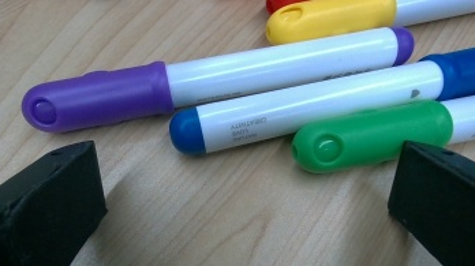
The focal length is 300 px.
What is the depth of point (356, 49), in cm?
10.2
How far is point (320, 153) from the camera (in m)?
0.088
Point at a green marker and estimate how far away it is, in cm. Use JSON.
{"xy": [376, 134], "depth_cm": 8.8}
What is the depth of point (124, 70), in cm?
9.8
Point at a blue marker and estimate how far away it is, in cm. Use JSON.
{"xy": [307, 108], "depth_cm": 9.4}
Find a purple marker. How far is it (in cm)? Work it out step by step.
Pixel: (212, 85)
Opposite edges: (22, 111), (408, 47)
Span in pixels = sqrt((408 - 22)^2 + (111 - 47)^2) = 391 px
True span: about 13.2 cm
Distance = focal length * true span / span in pixels = 300 * 13.2 / 391 = 10.1 cm
